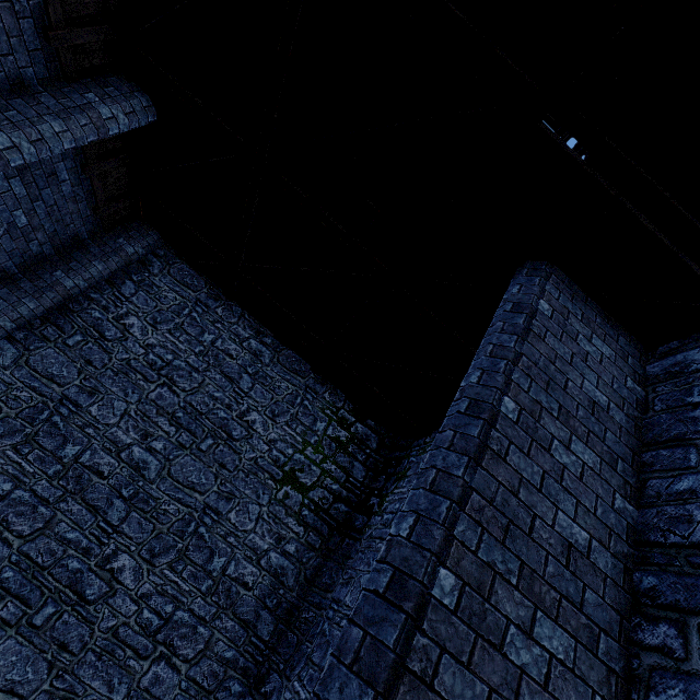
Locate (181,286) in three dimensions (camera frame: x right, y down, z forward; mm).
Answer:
(-4255, -1611, 8812)

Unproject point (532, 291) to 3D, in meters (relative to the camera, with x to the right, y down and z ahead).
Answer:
(2.08, -0.67, 4.00)

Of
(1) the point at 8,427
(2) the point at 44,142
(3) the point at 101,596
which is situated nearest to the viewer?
(2) the point at 44,142

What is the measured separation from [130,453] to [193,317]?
3.33 meters

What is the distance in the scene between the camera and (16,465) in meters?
6.21

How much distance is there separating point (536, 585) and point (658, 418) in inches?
95.3

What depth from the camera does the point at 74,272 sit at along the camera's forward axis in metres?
7.61

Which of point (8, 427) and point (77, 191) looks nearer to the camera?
point (8, 427)

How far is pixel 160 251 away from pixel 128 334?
2453mm

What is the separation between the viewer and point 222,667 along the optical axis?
622 cm

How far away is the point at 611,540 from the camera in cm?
286

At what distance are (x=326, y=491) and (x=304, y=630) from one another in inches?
101

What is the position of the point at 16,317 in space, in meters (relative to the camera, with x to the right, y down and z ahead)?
(-6.57, -0.64, 6.91)

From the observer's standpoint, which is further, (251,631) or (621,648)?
(251,631)

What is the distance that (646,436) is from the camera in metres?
3.57

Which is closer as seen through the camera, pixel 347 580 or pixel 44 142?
pixel 44 142

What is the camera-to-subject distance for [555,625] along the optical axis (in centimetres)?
235

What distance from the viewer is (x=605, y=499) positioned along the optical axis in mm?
3027

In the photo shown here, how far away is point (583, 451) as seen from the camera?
10.4 ft

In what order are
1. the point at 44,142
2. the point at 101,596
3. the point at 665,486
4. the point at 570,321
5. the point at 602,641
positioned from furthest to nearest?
1. the point at 101,596
2. the point at 44,142
3. the point at 570,321
4. the point at 665,486
5. the point at 602,641

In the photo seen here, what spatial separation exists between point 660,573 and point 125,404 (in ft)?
27.7

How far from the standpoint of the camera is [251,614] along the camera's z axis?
6695 mm

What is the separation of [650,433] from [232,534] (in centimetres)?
710
